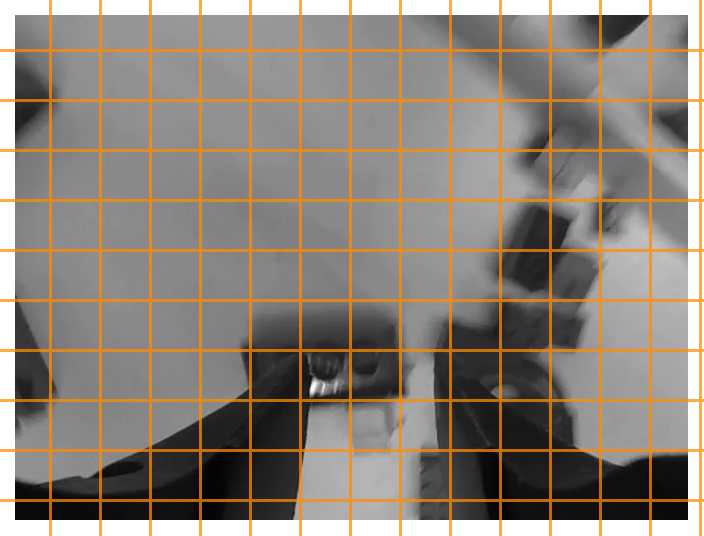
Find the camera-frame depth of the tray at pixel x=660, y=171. roughly 20.3 centimetres
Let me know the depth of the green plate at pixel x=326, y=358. roughly 22.3 centimetres
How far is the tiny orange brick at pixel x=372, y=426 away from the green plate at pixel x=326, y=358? roughly 3.5 centimetres
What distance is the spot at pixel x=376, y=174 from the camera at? roughly 22.0 centimetres
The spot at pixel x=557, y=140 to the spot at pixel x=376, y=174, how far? roughly 7.2 centimetres
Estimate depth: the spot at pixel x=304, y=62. roughly 21.6 centimetres
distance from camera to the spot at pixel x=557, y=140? roughly 20.7 centimetres
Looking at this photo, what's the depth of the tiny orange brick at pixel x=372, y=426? roughly 22.4 centimetres
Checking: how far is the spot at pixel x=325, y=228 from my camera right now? roughly 22.5 centimetres
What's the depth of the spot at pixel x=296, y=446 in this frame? roughly 12.2 centimetres
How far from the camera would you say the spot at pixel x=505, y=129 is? roughly 21.2 centimetres
